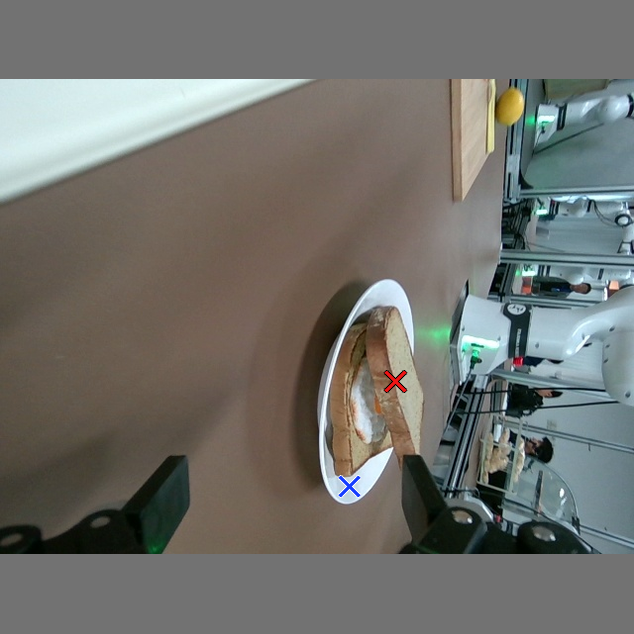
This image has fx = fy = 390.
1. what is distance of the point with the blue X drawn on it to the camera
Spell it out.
thirty-seven centimetres
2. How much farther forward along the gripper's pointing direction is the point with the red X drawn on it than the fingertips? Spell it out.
seventeen centimetres
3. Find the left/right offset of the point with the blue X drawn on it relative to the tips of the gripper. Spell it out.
right four centimetres
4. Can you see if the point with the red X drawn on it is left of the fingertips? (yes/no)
no
